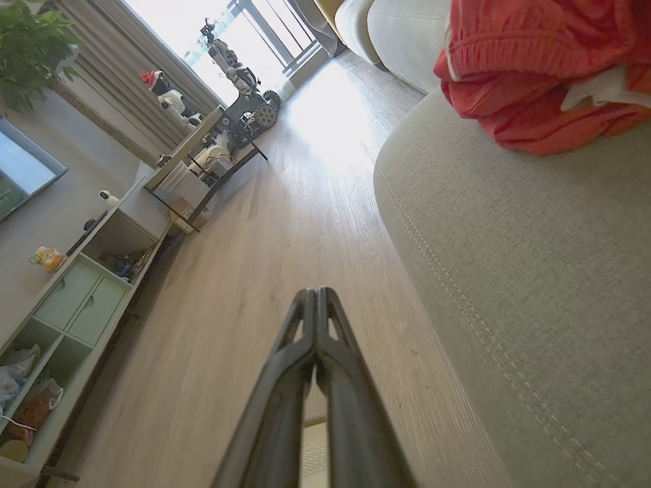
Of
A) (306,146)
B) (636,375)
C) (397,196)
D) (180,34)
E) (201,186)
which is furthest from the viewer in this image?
(180,34)

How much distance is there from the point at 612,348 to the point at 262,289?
3.648 ft

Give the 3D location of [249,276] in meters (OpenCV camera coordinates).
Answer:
(-0.304, 0.133, 1.343)

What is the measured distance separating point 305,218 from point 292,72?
2843 mm

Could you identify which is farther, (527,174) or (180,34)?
(180,34)

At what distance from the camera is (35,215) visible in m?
2.028

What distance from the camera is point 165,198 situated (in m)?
2.289

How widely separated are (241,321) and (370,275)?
1.756 feet

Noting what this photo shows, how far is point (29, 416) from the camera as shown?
4.341 ft

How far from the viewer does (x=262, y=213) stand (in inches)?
68.17

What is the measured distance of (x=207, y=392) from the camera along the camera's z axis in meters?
1.007

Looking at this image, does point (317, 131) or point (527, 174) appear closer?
point (527, 174)

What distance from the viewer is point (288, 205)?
61.06 inches

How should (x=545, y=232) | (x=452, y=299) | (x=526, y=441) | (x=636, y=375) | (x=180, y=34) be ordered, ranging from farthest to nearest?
(x=180, y=34) → (x=452, y=299) → (x=545, y=232) → (x=526, y=441) → (x=636, y=375)

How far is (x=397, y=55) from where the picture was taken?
1082 mm

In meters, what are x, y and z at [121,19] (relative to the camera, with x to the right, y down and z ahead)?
(-1.960, -2.161, 3.099)

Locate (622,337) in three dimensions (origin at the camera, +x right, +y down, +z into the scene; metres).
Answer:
(0.130, 0.041, 0.149)

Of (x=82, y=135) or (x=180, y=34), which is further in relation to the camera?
(x=180, y=34)

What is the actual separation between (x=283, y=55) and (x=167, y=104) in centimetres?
136.7

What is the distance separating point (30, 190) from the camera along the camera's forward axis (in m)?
2.013

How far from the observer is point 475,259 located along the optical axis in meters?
0.232

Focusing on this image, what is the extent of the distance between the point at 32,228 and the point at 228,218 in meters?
1.194

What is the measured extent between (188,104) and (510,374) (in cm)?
378.8
